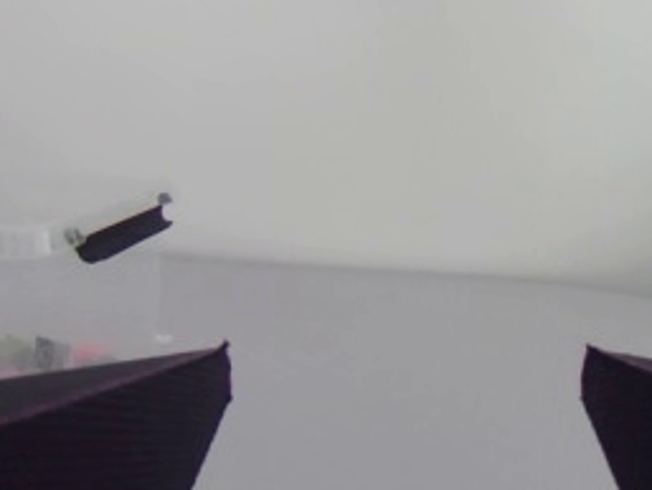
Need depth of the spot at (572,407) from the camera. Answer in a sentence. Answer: The spot at (572,407) sits about 44.7 centimeters away.
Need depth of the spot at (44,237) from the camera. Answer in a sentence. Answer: The spot at (44,237) sits about 28.5 centimeters away.
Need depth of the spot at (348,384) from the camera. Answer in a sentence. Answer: The spot at (348,384) sits about 49.7 centimeters away.
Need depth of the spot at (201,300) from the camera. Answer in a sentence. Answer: The spot at (201,300) sits about 67.7 centimeters away.
